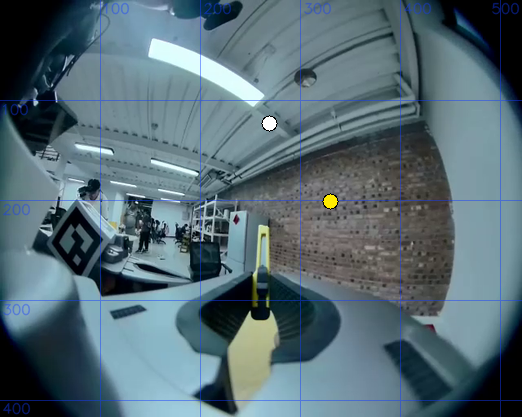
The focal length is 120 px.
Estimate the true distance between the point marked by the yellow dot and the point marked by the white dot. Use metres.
about 1.34 meters
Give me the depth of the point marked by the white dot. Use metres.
about 1.48 meters
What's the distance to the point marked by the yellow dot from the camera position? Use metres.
about 1.52 meters
